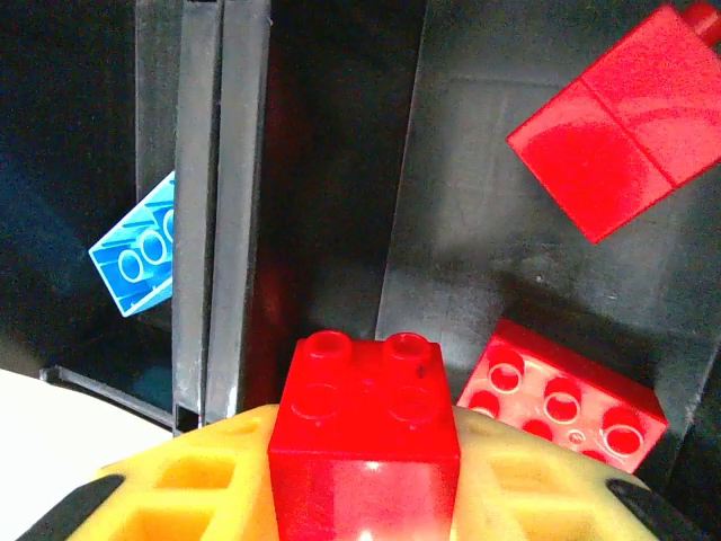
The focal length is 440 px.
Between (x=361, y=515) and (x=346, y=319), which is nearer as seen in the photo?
(x=361, y=515)

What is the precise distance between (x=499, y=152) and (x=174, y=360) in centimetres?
10.5

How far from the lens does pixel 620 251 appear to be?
124 mm

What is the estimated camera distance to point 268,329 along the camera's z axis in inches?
3.74

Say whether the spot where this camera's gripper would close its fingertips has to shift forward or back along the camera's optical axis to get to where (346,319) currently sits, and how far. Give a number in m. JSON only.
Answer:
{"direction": "forward", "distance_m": 0.039}

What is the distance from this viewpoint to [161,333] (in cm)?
20.4

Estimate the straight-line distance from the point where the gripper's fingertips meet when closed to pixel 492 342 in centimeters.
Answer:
5.1

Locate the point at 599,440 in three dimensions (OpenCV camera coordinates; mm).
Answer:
(65, 46, 118)

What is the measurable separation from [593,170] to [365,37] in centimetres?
6.0

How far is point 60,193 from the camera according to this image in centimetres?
16.7

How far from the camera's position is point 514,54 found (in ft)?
0.409

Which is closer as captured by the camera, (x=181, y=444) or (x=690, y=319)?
(x=181, y=444)

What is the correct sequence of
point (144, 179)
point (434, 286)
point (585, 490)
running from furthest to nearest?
1. point (144, 179)
2. point (434, 286)
3. point (585, 490)

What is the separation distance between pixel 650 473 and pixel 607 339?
0.143 ft

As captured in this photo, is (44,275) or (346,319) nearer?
(346,319)

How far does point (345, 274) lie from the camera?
0.411 ft

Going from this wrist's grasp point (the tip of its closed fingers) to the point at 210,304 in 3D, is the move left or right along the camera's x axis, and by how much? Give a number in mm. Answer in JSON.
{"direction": "left", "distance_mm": 32}

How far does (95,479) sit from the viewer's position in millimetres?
63

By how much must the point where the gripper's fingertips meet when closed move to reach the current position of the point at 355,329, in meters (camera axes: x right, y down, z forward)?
(-0.002, -0.015, 0.048)

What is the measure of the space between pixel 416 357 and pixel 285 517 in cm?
3.6

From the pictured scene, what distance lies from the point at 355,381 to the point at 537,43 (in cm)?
10.5

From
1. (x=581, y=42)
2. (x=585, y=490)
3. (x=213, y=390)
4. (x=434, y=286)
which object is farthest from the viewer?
(x=434, y=286)

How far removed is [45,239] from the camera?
0.545 ft

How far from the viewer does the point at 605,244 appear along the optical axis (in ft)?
0.410

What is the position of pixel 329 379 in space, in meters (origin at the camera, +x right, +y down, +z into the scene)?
(-0.005, 0.020, 0.082)

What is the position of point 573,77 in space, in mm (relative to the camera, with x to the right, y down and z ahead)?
(59, -53, 120)
